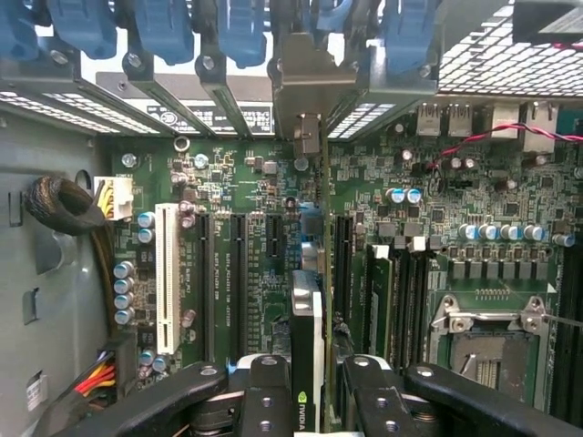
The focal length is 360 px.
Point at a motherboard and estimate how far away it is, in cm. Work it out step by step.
Position in the image: (446, 250)
Edge pixels: (115, 242), (561, 267)
Apparent span = sqrt((561 - 115)^2 + (267 - 242)^2) = 447 px
Real span ≈ 27.3 cm
Depth = focal length * real span / apparent span = 360 * 27.3 / 447 = 22.0 cm
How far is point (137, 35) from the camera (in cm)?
9.6
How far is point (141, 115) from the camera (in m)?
0.15
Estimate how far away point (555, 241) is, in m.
0.22
